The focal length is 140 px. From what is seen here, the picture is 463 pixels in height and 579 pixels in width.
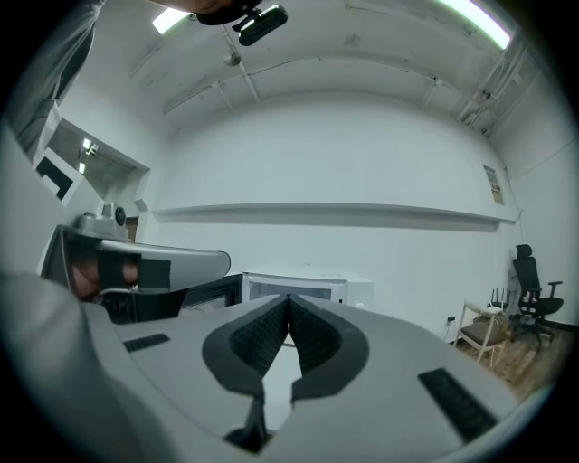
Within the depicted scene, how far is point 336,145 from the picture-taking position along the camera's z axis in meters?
1.05

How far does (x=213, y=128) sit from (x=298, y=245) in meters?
1.84

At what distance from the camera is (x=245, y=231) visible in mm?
1229

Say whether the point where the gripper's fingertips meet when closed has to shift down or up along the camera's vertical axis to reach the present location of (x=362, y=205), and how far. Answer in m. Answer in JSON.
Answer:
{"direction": "up", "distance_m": 0.242}

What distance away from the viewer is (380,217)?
101.7 centimetres

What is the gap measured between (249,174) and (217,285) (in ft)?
3.54

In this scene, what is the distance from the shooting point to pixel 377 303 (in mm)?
913

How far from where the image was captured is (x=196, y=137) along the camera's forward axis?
4.799ft

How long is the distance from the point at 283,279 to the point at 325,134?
4.233ft

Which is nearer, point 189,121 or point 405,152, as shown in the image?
point 405,152

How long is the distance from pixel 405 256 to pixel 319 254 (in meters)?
0.73

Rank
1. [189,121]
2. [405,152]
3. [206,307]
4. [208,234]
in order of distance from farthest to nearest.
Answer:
[189,121]
[208,234]
[405,152]
[206,307]

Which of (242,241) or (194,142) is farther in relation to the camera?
(194,142)

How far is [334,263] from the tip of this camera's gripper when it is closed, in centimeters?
102.2

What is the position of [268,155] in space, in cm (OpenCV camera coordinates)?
(-19.9, -69.3, 116.1)

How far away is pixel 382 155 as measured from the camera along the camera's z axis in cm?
95.9

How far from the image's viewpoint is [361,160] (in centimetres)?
98.8

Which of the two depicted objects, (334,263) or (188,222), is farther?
(188,222)

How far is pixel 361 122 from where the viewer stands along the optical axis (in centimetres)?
104.5

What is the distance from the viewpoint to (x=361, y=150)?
1.00 meters

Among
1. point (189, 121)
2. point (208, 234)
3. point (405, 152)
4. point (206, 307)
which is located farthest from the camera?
point (189, 121)

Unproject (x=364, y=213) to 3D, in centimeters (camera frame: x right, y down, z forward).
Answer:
(61.6, -13.6, 105.1)

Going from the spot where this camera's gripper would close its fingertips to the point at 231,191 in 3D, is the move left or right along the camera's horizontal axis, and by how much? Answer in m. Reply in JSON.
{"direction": "left", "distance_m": 0.528}

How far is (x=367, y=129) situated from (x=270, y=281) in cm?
150.1

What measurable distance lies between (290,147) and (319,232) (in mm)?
804

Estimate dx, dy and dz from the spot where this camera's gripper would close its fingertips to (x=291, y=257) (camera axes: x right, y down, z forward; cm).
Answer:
(2.3, 17.0, 100.7)

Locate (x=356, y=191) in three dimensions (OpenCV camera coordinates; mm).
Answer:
(507, -295, 956)
